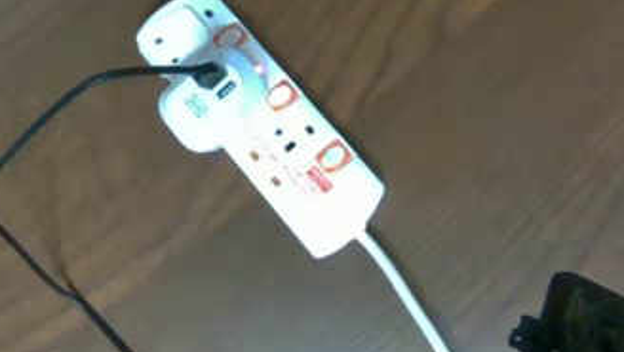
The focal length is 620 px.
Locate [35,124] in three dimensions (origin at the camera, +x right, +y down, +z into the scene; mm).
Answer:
(-220, -40, 462)

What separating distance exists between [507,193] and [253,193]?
17.0cm

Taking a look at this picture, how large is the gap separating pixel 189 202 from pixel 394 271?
0.152m

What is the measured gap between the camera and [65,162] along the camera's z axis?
462mm

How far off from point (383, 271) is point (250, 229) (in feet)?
0.314

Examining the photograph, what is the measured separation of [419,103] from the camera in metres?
0.445

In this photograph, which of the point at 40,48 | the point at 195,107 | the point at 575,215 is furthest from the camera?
the point at 40,48

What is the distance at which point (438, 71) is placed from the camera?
0.444 meters

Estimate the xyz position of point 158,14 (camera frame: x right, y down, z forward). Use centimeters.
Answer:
(-11.1, -11.7, 43.0)

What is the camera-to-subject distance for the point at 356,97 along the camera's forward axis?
1.470 ft

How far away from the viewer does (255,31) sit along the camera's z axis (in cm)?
45.5

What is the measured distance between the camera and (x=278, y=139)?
0.425m

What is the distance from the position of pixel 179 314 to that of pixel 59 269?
10.2 cm

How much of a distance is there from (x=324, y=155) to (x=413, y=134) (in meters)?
0.066

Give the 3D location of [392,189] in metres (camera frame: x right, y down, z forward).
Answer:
(0.053, 0.008, 0.444)

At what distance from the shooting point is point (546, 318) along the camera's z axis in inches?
3.90

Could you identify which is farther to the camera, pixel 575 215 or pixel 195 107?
pixel 575 215

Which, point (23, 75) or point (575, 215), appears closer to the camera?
point (575, 215)

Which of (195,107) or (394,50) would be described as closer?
(195,107)

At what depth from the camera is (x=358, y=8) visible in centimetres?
45.1

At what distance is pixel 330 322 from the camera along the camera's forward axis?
1.454 feet

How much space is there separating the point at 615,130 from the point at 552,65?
0.056 metres

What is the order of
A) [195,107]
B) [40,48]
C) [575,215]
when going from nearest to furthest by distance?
[195,107] → [575,215] → [40,48]
